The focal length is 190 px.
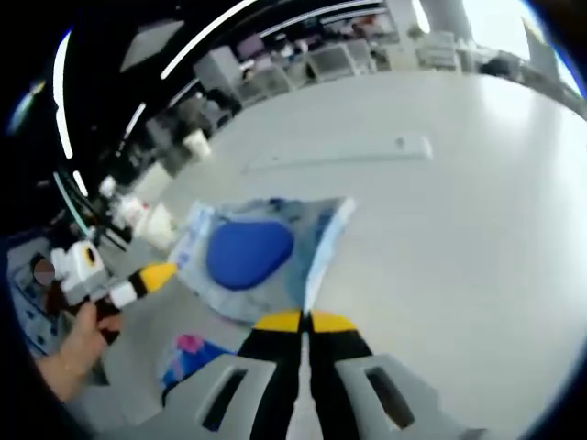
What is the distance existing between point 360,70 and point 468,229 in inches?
87.13

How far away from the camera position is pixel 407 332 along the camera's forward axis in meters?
0.105

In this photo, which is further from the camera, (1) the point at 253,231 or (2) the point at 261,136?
(2) the point at 261,136

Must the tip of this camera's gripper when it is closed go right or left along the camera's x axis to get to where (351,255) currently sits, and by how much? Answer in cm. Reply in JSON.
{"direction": "right", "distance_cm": 3.1}

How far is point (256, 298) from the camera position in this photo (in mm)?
150

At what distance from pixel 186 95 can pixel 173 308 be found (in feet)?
19.722

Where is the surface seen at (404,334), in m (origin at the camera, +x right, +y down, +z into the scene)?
(0.071, 0.075, 0.105)

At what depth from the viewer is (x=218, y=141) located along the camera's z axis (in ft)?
1.972

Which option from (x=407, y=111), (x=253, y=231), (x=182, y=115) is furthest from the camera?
(x=182, y=115)

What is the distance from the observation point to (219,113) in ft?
7.898

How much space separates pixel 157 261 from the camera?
0.292 m

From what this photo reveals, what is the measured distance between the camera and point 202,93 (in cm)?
402.5

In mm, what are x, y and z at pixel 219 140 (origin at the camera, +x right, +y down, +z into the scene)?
(-295, -301, 610)

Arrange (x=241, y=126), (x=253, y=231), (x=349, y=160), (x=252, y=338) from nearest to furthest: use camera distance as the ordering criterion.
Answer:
(x=252, y=338) → (x=253, y=231) → (x=349, y=160) → (x=241, y=126)

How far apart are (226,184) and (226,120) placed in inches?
111.64

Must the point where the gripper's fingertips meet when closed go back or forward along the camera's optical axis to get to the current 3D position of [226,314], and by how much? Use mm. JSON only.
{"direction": "forward", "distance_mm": 28}

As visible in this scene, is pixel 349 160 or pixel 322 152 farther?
pixel 322 152

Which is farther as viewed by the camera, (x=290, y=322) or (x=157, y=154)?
(x=157, y=154)

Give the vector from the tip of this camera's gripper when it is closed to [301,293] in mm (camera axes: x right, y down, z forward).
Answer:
(-12, -7, 4)

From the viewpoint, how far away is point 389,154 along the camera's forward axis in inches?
8.56

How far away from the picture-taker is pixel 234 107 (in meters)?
2.423

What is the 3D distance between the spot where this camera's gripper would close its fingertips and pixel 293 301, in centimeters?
1.8

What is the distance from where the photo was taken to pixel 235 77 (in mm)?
3828

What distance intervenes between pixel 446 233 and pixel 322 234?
108 millimetres

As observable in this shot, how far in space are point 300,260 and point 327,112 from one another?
363 millimetres

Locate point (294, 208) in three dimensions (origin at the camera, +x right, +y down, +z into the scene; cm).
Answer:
(-0.7, -1.5, 18.4)

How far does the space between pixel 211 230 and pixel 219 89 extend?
3.113 meters
